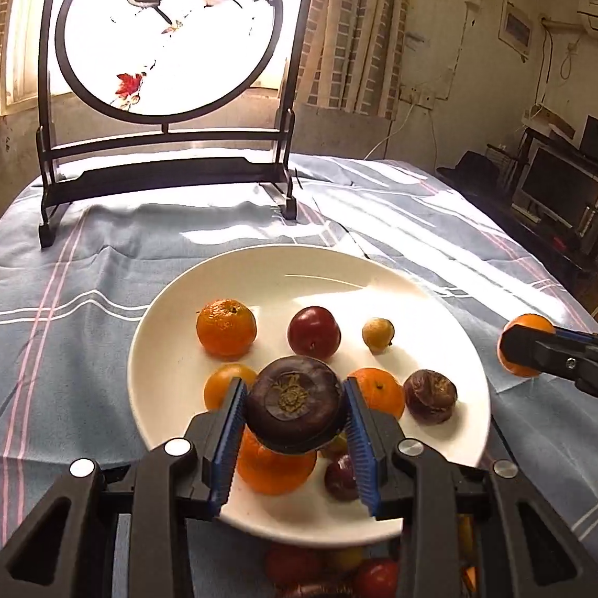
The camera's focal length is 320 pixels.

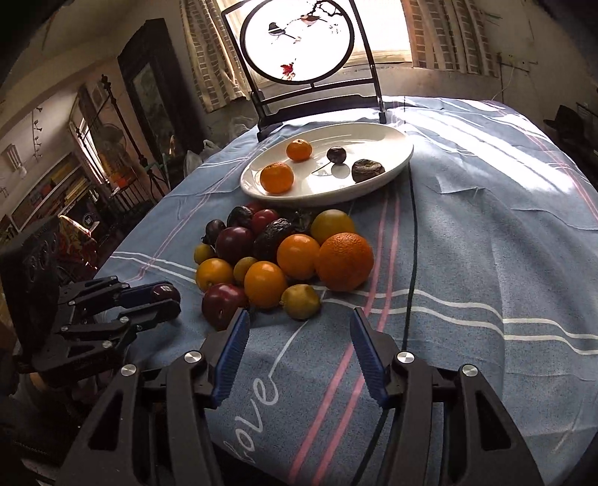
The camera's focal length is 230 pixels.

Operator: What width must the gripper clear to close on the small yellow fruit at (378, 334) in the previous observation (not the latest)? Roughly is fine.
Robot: 3 centimetres
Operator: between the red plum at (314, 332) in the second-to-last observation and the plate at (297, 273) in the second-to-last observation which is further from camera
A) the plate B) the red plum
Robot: A)
